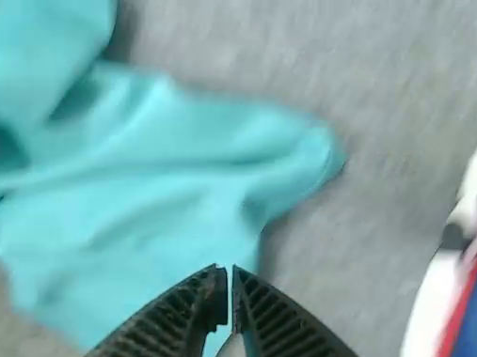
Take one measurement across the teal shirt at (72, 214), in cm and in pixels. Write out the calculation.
Real size ≈ 14.7 cm
Opposite edges: (18, 308), (155, 74)
Size in pixels = √((155 - 18)² + (308 - 74)²) = 271 px
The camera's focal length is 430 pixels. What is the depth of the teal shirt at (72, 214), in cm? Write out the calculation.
Depth = focal length · real size / size in pixels = 430 · 14.7 / 271 = 23.3 cm
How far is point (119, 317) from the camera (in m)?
0.236
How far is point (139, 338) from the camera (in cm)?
9.8
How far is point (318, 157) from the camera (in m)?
0.214
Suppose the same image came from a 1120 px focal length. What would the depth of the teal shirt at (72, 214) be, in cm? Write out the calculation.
Depth = focal length · real size / size in pixels = 1120 · 14.7 / 271 = 60.8 cm
